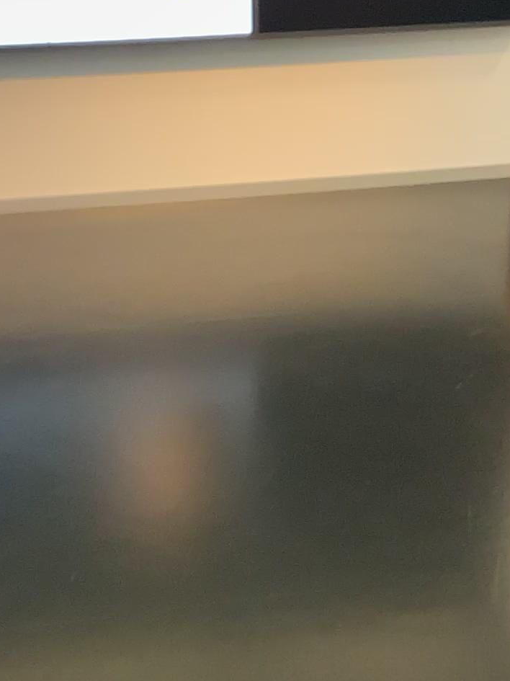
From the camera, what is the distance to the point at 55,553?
9.41 ft

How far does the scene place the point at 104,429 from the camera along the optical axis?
3.54 meters

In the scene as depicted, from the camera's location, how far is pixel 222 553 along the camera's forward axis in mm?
2875

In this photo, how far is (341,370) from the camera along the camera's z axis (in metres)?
3.97

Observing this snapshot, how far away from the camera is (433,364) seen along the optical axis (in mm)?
4015

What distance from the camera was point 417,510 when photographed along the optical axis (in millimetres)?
3079

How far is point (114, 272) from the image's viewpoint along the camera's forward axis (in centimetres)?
493

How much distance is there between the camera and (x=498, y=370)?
397 cm
